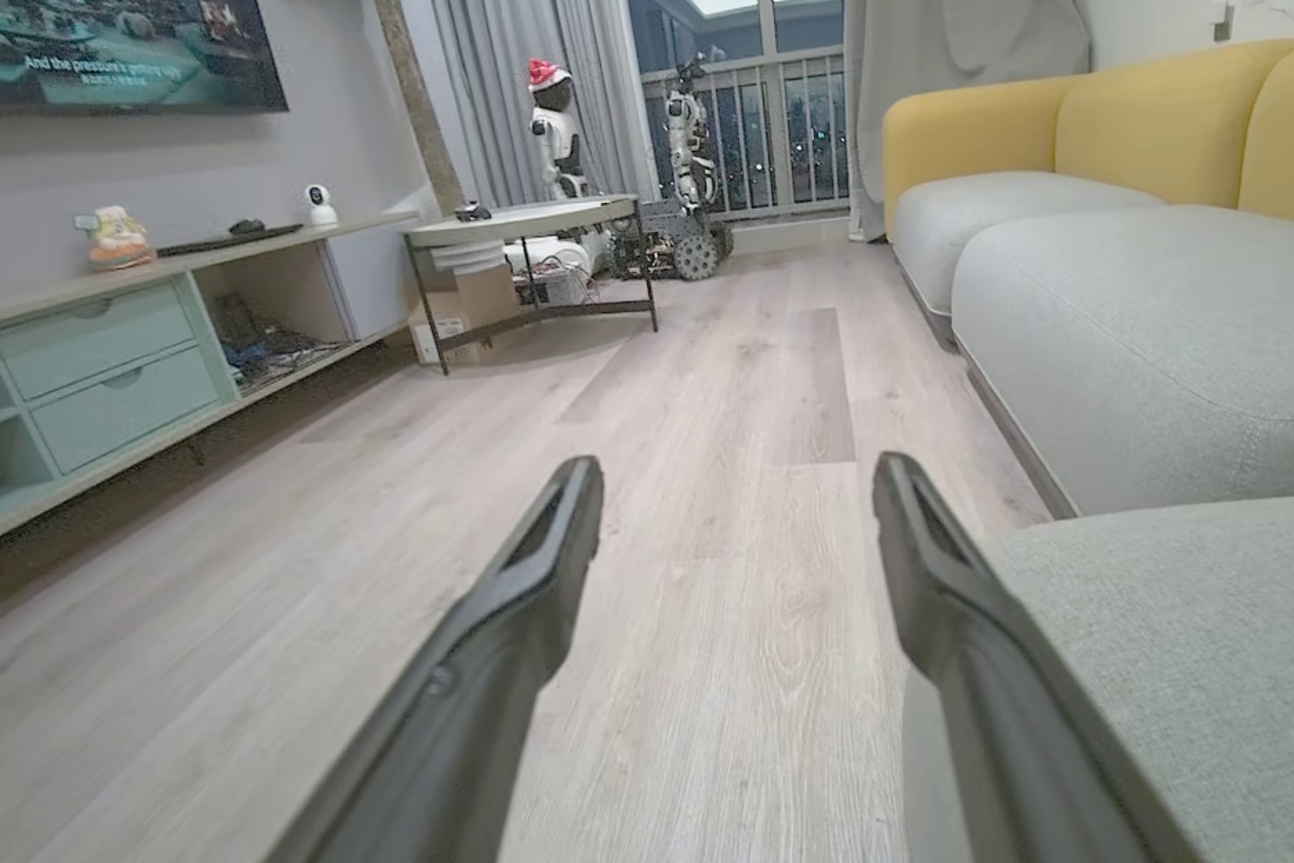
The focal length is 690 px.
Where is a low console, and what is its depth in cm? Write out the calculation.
Position in the image: (98, 354)
Edges: (65, 284), (153, 453)
Size in pixels = sqrt((153 - 65)^2 + (453 - 284)^2) = 191 px
True size ≈ 38.2 cm
Depth = focal length * true size / size in pixels = 690 * 38.2 / 191 = 138.0 cm
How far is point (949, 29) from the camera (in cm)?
312.5
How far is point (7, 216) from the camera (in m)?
1.486
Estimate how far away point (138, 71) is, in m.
1.735
